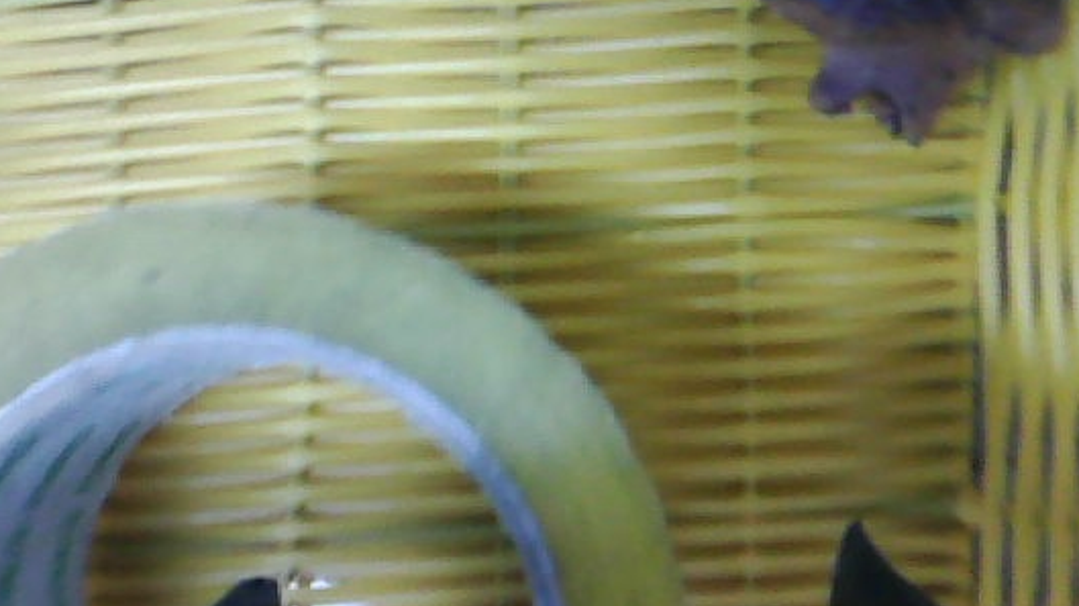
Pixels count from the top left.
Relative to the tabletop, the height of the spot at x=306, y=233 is 4.7 cm.
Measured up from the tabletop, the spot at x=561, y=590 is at 4.8 cm.
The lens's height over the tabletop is 16.5 cm.
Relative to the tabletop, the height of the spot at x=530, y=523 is 4.8 cm.
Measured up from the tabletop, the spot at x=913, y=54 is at 2.2 cm.
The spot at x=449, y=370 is 4.8 cm above the tabletop.
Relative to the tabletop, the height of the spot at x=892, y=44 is 2.2 cm.
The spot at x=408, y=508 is 0.0 cm above the tabletop.
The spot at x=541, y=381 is 4.6 cm above the tabletop.
